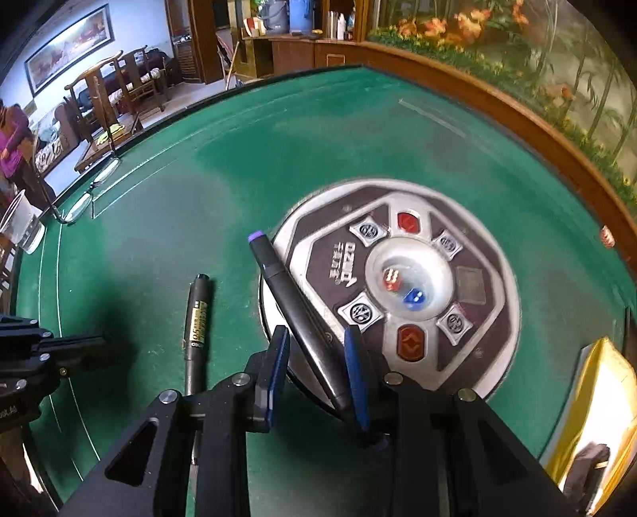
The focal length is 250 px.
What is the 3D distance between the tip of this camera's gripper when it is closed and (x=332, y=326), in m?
0.011

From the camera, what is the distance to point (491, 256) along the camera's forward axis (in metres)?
0.163

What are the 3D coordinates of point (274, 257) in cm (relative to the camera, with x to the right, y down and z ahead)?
(-2.6, -0.6, 14.8)

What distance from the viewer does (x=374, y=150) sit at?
22.7 cm

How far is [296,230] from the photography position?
172mm

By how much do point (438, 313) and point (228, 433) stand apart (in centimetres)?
13.5

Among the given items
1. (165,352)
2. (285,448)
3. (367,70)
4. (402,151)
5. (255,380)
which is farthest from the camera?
(367,70)

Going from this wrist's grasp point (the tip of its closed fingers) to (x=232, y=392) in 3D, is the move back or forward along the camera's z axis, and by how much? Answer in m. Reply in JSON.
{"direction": "back", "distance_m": 0.058}

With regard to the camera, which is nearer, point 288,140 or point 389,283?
point 389,283

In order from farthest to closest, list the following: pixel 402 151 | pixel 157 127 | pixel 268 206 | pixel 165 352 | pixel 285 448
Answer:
pixel 157 127, pixel 402 151, pixel 268 206, pixel 165 352, pixel 285 448

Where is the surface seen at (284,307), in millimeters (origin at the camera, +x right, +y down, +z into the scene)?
(-18, 22, 133)

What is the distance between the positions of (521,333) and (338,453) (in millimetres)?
152

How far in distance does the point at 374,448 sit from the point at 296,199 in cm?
18.0

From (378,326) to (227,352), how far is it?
8.8 centimetres

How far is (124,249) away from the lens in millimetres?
165

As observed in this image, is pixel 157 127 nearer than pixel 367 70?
Yes

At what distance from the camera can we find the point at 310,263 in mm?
158

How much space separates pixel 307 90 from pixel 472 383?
1.420 ft

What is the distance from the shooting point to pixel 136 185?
0.209 meters

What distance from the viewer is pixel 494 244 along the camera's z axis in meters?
0.169

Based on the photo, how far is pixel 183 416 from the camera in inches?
2.46

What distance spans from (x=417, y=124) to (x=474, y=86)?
0.845 metres

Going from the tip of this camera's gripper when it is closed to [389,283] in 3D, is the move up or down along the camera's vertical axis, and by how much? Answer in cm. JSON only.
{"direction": "up", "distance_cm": 2.6}

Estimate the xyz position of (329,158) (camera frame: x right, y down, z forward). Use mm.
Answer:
(12, -105, 218)

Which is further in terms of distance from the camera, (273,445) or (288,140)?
(288,140)

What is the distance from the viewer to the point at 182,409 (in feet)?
0.207

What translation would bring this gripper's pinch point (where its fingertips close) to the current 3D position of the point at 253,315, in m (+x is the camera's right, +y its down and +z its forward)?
(-0.039, -0.008, 0.011)
